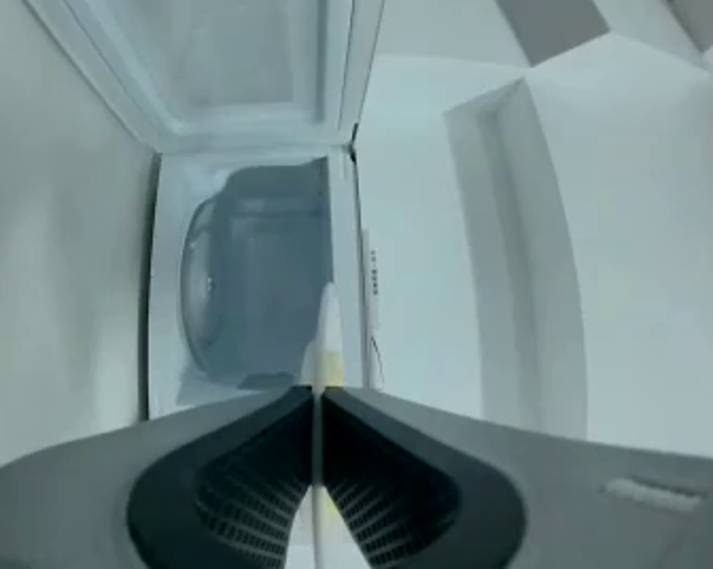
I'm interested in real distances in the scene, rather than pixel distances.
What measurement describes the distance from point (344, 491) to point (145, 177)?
0.374 metres

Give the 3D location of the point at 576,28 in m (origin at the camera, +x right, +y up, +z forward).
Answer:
(0.526, 0.558, 0.524)

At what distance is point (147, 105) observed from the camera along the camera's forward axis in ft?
0.769

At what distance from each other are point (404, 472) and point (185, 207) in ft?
1.219

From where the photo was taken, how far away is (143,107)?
0.768 feet

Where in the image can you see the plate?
[323, 334]

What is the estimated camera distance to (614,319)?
0.605 m

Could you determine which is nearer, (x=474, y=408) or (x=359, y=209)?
(x=359, y=209)

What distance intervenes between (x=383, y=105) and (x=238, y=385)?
0.698m

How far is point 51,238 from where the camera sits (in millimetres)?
180

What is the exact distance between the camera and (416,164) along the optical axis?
2.468 ft

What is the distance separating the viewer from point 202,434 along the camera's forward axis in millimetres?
72

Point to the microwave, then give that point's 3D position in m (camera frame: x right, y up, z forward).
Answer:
[266,279], at (-0.169, 0.008, 0.588)

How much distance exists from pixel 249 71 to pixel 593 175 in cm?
76.8

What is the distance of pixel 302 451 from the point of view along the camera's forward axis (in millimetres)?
101

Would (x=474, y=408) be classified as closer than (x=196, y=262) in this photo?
No

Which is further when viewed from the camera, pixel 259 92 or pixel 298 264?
pixel 298 264

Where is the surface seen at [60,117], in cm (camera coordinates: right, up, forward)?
(-23.0, 12.3, 16.7)

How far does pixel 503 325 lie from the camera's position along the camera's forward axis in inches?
29.26
